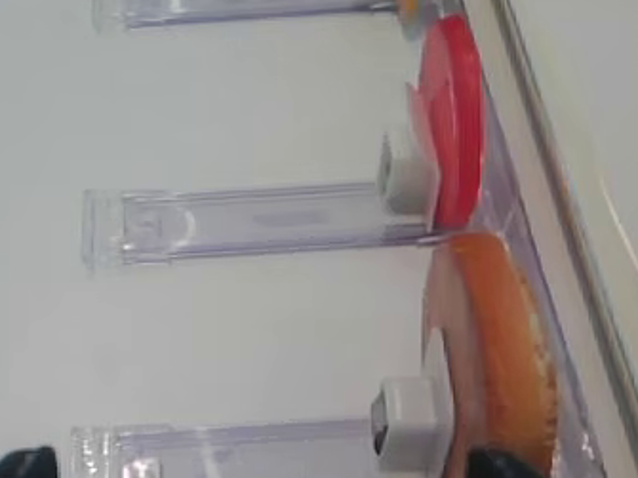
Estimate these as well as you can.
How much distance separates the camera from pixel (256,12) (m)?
0.48 metres.

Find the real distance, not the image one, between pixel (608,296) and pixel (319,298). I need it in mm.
112 millimetres.

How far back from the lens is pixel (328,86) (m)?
0.45 metres.

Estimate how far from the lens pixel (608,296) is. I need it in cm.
37 centimetres.

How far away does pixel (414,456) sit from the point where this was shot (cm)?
31 centimetres.

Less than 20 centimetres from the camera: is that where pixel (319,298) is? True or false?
False.

